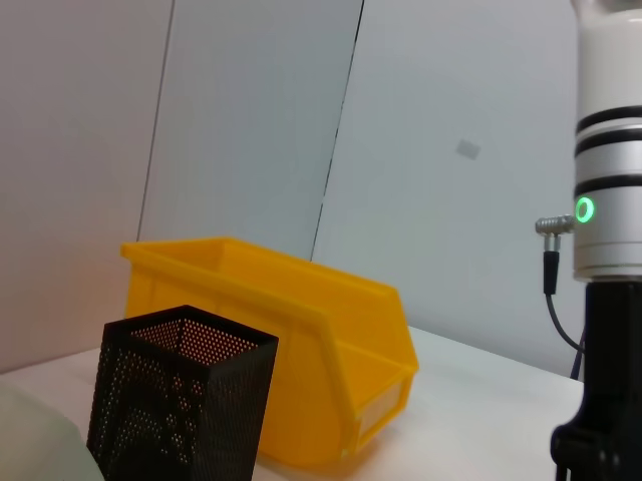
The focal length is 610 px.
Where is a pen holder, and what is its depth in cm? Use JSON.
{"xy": [182, 402], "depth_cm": 31.0}
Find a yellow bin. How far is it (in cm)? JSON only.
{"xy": [292, 342], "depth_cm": 41.6}
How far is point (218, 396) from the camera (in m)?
0.314
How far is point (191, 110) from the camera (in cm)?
61.2
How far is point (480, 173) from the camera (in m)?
0.854
